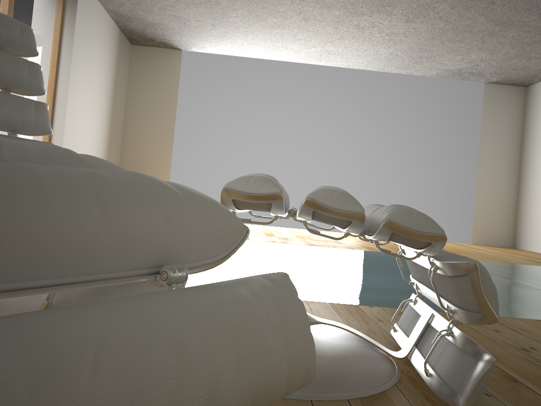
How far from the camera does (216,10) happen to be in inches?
207

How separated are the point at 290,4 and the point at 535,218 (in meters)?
4.55

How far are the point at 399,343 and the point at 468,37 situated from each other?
198 inches

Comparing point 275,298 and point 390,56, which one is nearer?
point 275,298

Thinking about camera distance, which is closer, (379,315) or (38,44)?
(379,315)

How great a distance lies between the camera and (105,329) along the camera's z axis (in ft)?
0.95

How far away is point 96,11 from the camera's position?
5279mm

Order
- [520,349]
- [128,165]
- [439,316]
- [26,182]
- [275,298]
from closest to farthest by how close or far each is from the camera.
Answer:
[26,182], [275,298], [439,316], [520,349], [128,165]

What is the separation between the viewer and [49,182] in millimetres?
372

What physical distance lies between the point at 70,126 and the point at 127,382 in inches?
197

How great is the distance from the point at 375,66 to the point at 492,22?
6.70ft

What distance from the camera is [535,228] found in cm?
657

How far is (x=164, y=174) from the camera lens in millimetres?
6807

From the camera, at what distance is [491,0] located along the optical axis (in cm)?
443

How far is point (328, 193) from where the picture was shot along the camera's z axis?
93cm

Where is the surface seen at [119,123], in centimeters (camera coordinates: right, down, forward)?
(-212, -92, 657)

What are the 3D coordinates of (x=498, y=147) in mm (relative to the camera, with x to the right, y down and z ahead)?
(3445, -630, 7076)

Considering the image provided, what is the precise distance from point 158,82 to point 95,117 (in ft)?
4.94

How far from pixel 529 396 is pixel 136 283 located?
989mm

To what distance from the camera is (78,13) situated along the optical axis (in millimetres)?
4769

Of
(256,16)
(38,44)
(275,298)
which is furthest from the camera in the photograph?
(256,16)

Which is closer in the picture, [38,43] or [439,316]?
[439,316]

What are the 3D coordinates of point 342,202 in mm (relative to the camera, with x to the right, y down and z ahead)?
(142, 27, 920)
